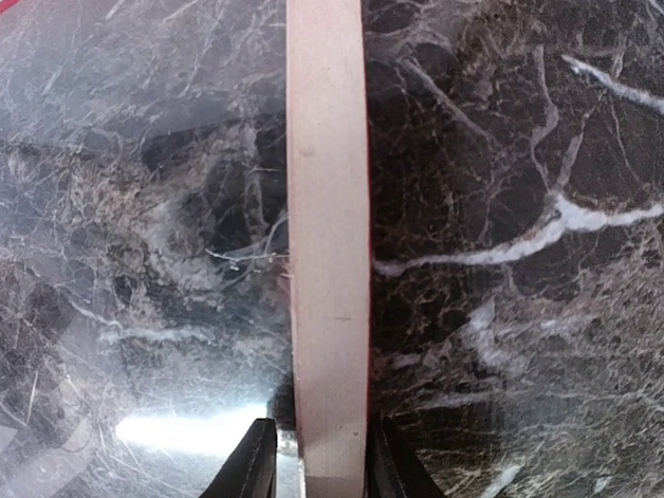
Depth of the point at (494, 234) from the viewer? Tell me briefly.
The point at (494, 234) sits 8.9 centimeters from the camera.
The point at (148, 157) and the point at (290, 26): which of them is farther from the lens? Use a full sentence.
Of the point at (148, 157) and the point at (290, 26), the one sitting further away is the point at (148, 157).
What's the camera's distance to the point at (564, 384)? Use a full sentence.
Judging by eye, the point at (564, 384) is 9.0 centimeters from the camera.
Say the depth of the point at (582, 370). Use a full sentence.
The estimated depth of the point at (582, 370) from the camera is 8.9 centimeters.
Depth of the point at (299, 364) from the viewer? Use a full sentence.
From the viewpoint of this photo, the point at (299, 364) is 7.8 centimeters away.
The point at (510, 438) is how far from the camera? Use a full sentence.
From where the picture was taken, the point at (510, 438) is about 9.3 centimeters away.
